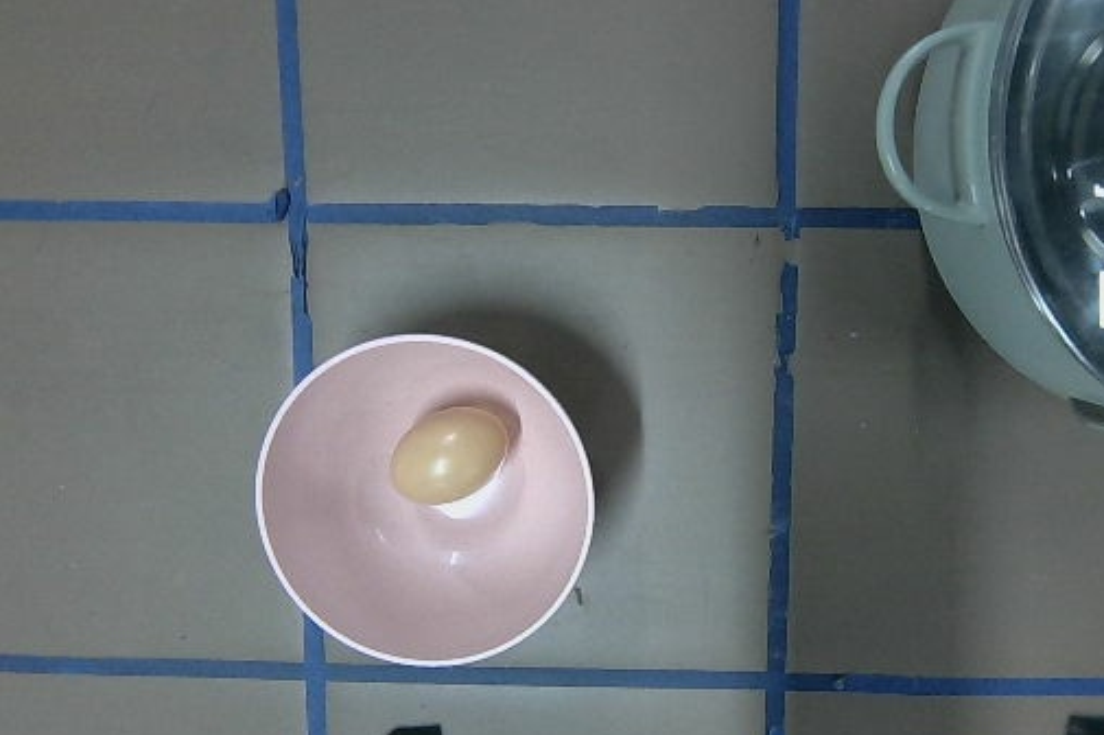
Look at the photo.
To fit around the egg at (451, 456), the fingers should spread 5.2 centimeters.
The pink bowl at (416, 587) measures 14.8 centimeters across.
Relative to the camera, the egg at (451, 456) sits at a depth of 47.0 centimeters.
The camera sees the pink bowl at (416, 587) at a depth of 49.2 centimeters.
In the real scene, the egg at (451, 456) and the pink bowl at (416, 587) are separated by 7.2 centimeters, point to point.
